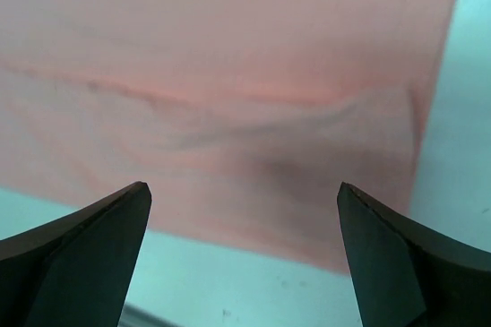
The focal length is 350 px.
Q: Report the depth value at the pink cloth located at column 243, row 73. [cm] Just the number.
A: 22.9
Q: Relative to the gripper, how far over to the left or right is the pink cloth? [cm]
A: 0.4 left
